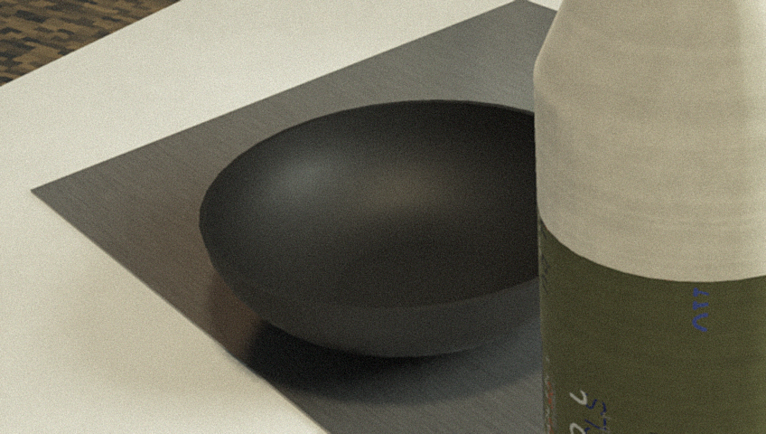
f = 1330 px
Query: I'd like the distance from the camera to the bowl at (385,227). A rough figure will do.
Result: 615mm
Query: How far off is point (231,23) from whoever took this picture? A rough figure will do.
Result: 870mm
Query: How far back from the lens is point (425,343)? A rough figure will do.
Result: 490mm
Query: Would point (583,152) be farther from the viewpoint than point (148,337)?
Result: no
